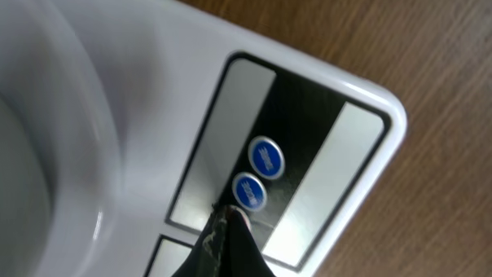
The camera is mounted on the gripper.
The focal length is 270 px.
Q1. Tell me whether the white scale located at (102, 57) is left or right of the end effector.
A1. left

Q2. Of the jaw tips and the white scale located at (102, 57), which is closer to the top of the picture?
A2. the white scale located at (102, 57)

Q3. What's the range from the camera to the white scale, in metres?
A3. 0.08

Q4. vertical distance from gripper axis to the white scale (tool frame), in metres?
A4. up: 0.06

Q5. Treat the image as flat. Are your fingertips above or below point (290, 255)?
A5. above

